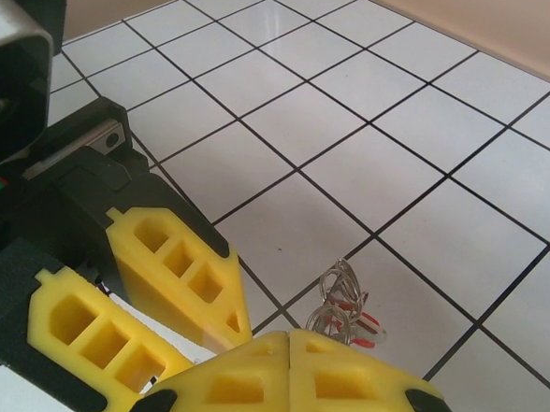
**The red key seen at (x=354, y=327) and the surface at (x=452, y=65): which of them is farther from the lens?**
The surface at (x=452, y=65).

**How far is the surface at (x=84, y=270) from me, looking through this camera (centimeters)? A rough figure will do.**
Around 14 centimeters.

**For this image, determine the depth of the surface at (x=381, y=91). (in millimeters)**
Around 422 millimeters.

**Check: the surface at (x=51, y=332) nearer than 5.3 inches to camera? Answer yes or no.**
Yes.

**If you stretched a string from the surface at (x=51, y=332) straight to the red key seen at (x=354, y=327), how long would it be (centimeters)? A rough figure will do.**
Around 21 centimeters.

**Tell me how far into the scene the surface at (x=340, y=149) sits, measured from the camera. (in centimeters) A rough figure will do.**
Around 37 centimeters.

